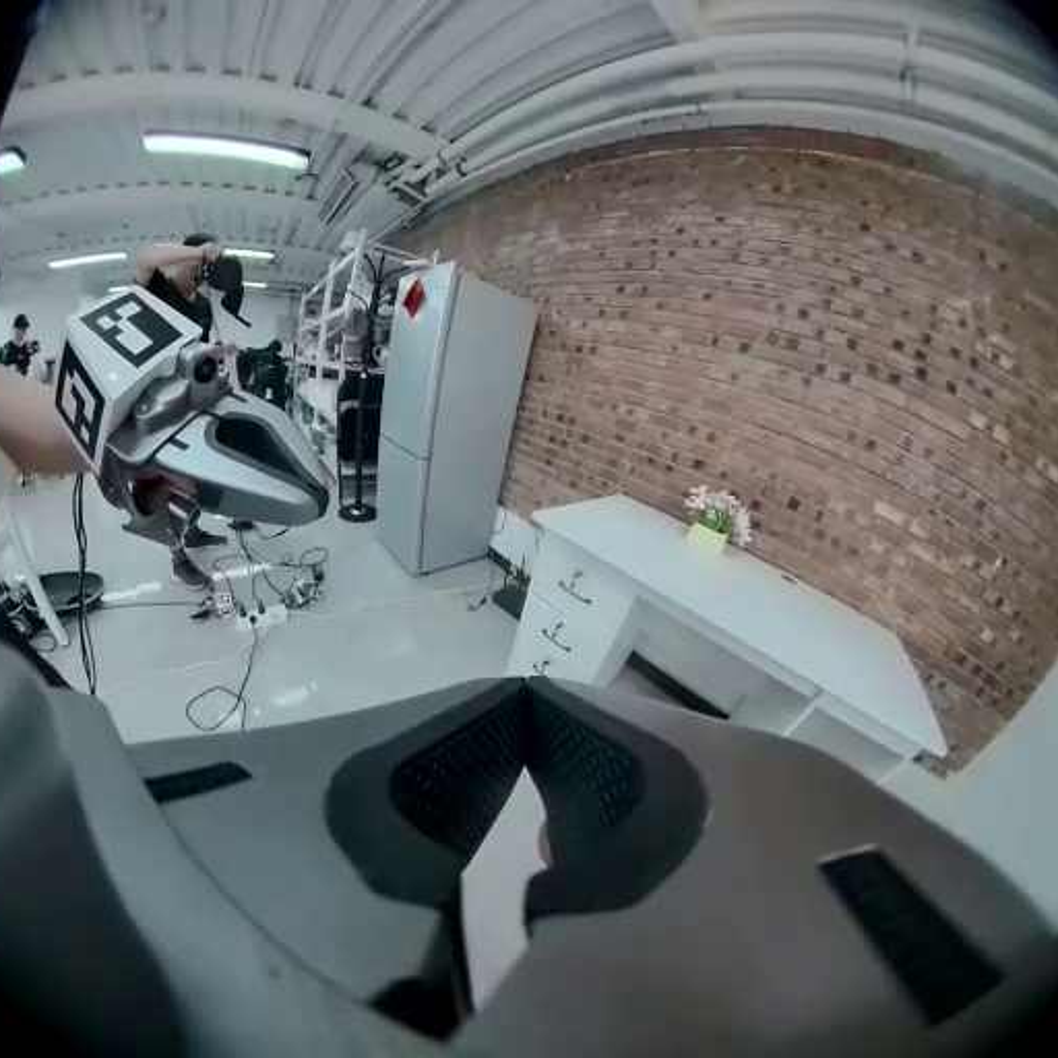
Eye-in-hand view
The estimated width of the grey fridge at pixel (x=451, y=426) is 0.71 m.
Measured from the camera, the grey fridge at pixel (x=451, y=426) is 1.44 m away.
